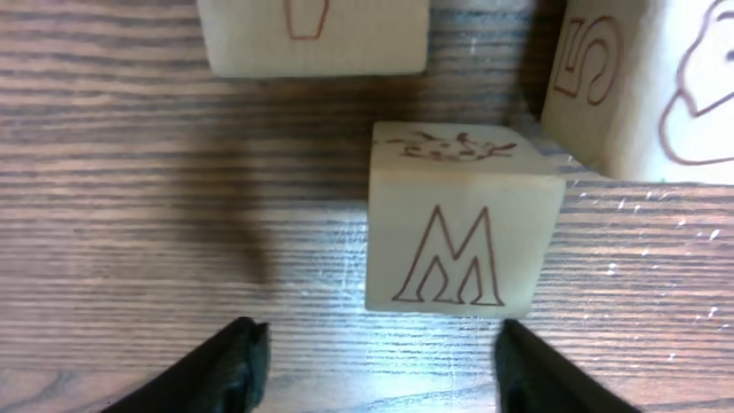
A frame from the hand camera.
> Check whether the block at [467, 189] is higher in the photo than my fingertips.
Yes.
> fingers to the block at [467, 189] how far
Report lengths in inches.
2.1 inches, roughly.
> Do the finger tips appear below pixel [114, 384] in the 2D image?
No.
